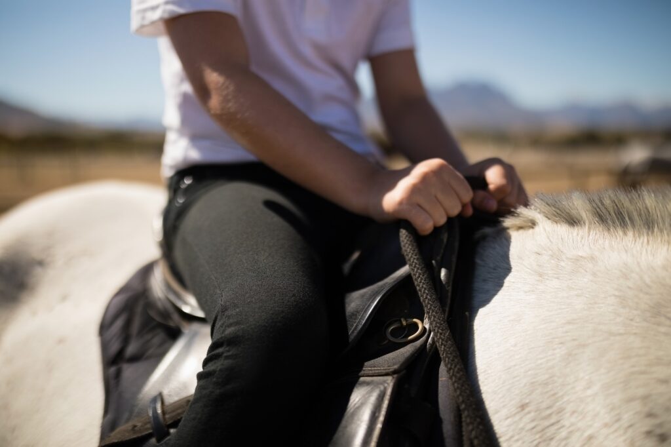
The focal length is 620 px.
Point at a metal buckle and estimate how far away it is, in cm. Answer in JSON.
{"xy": [405, 327], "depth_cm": 50.3}
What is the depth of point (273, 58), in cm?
70.2
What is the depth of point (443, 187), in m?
0.555
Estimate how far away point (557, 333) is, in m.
0.460
